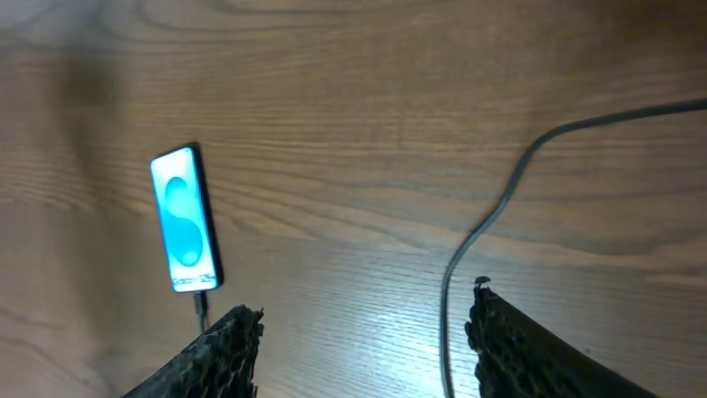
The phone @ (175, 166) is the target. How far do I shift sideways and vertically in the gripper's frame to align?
left: 7.8 inches; down: 2.5 inches
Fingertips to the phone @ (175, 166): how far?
~14.5 inches
